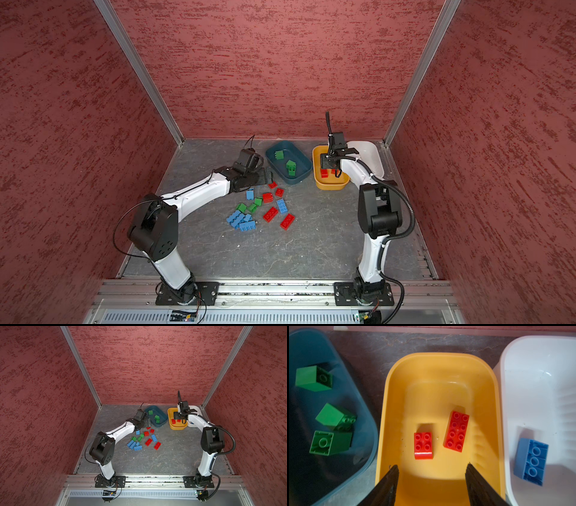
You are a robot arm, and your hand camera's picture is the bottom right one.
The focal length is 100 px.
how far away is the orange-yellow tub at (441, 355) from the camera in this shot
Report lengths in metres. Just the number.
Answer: 0.154
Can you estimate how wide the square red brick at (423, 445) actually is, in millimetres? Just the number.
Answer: 31
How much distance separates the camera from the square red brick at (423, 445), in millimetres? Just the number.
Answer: 176
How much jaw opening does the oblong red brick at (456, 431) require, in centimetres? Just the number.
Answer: 3.3
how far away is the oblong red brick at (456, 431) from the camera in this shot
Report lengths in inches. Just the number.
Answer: 7.0
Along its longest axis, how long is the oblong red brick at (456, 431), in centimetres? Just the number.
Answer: 6.3
